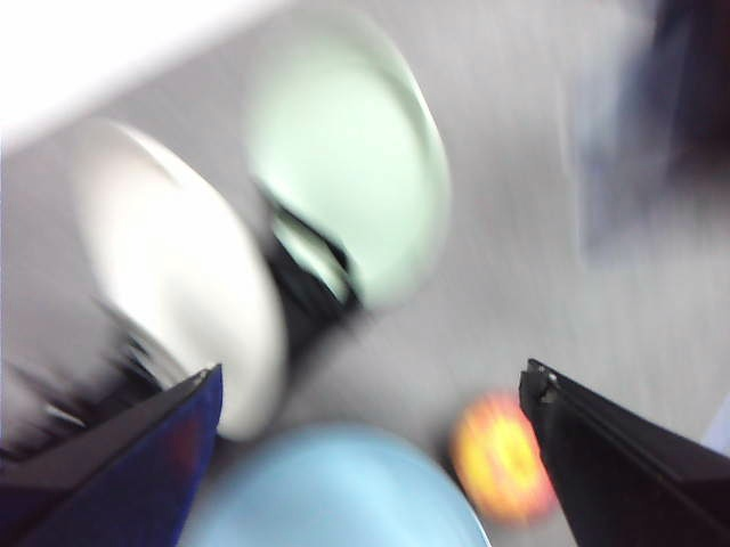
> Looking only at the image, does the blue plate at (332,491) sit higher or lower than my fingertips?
lower
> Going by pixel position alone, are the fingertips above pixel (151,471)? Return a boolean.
true
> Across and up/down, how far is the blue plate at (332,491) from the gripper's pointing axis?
left by 3.0 centimetres, then down by 21.1 centimetres
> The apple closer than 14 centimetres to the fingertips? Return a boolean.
false
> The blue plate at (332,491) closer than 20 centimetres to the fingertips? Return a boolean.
false
